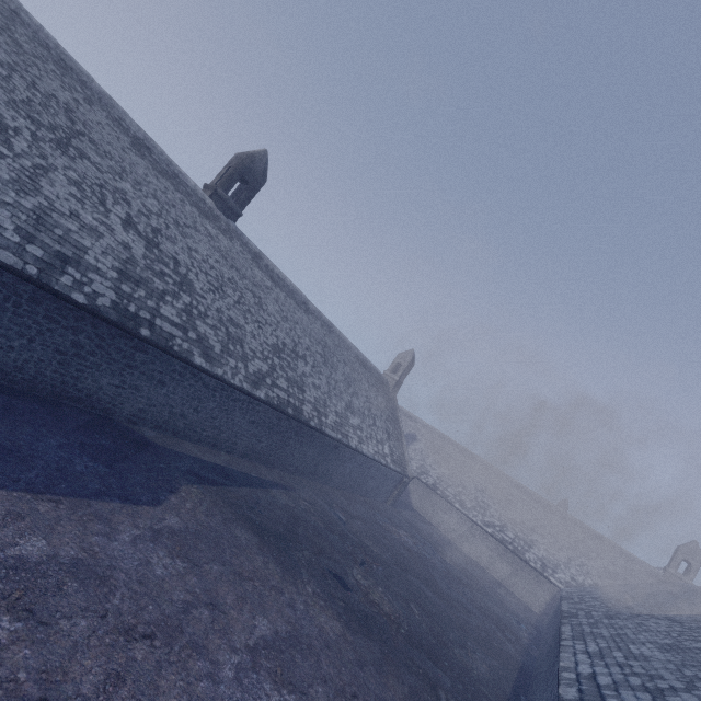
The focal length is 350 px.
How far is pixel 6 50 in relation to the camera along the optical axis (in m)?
10.3

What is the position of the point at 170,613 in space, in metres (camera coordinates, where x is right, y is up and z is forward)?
(-3.29, -4.80, 6.39)

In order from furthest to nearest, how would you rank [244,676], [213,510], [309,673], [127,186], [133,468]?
[127,186] → [213,510] → [133,468] → [309,673] → [244,676]

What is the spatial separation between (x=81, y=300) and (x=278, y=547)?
369 inches

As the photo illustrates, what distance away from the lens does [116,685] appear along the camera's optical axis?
482 centimetres

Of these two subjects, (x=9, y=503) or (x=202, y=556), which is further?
(x=202, y=556)

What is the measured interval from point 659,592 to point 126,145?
39.8 m

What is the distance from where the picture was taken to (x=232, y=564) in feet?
29.1

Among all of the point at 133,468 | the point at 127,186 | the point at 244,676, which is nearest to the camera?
the point at 244,676

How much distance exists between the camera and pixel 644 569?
31969mm

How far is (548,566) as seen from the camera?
31.0m

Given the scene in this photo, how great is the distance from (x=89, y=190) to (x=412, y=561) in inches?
871

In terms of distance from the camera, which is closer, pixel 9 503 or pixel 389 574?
pixel 9 503

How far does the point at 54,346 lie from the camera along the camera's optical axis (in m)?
9.87

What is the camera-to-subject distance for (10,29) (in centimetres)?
1069

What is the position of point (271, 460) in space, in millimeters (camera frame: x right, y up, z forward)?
(-4060, -5629, 17922)

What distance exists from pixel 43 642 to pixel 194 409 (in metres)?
9.35

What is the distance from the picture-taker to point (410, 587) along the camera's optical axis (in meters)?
15.5

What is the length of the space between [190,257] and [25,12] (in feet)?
28.2

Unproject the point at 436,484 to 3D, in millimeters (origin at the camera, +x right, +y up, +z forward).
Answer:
(9399, -14667, 38312)

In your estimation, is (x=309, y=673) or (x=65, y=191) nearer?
(x=309, y=673)

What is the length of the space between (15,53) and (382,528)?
2585 cm

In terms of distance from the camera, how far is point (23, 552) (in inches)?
222
